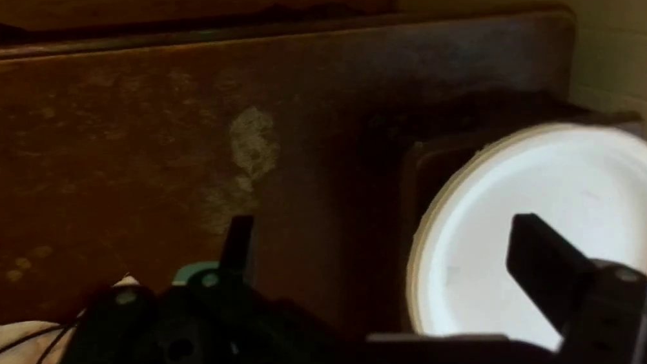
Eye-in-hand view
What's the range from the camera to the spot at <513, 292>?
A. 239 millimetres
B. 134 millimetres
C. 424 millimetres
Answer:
C
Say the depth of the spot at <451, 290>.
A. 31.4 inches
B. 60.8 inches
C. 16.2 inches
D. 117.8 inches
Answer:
C
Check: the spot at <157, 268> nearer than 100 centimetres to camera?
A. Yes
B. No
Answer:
A
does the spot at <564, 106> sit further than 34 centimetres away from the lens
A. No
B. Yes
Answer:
B
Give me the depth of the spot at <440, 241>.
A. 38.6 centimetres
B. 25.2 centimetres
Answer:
A
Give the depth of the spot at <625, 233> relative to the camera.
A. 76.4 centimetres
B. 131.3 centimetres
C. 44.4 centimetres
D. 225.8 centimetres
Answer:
C
